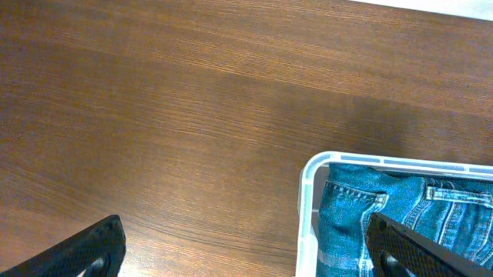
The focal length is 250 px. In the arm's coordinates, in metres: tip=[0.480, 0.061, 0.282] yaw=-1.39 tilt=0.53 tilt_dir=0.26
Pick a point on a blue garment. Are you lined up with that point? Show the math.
Blue garment: at (442, 207)
Spot straight below the gripper: (255, 175)
Error right in the image ≈ 0.199 m
Error up in the image ≈ -0.023 m
Image right, in the arm's axes = (cos(yaw), sin(yaw)) = (cos(-1.39), sin(-1.39)) = (0.180, -0.984)
Image up, in the arm's axes = (-sin(yaw), cos(yaw)) = (0.984, 0.180)
Move = error right · image right + error up · image up = 0.199 · (0.180, -0.984) + (-0.023) · (0.984, 0.180) = (0.013, -0.200) m
New position = tip + move = (0.480, 0.061) + (0.013, -0.200) = (0.493, -0.139) m
Length of the move = √(0.013² + (-0.200)²) = 0.200 m
Lined up (within 0.02 m)? 0.200 ≥ 0.02, so no
